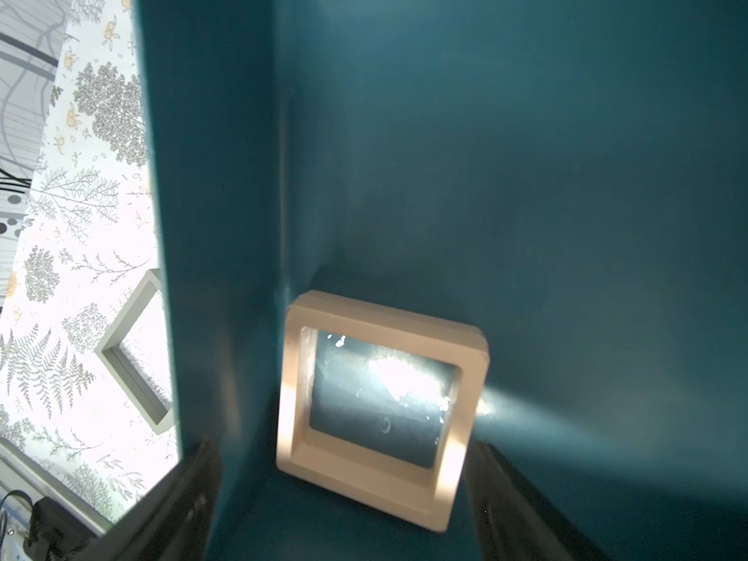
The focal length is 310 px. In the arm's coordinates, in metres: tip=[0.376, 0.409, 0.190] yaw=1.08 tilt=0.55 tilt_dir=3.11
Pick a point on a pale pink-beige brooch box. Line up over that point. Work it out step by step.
Pale pink-beige brooch box: pixel (379, 413)
Going straight down, the gripper lands at: (366, 413)
Gap right in the image ≈ 0.005 m
Gap up in the image ≈ 0.001 m
Image right, in the arm's axes = (cos(yaw), sin(yaw)) = (cos(1.08), sin(1.08)) = (0.471, 0.882)
Image up, in the arm's axes = (-sin(yaw), cos(yaw)) = (-0.882, 0.471)
Move = gap right * image right + gap up * image up = 0.005 * (0.471, 0.882) + 0.001 * (-0.882, 0.471) = (0.001, 0.005) m
Goal = tip + move = (0.376, 0.409) + (0.001, 0.005) = (0.377, 0.414) m
Distance to move = sqrt(0.001^2 + 0.005^2) = 0.005 m
Lined up already (within 0.02 m)? 0.005 < 0.02, so yes
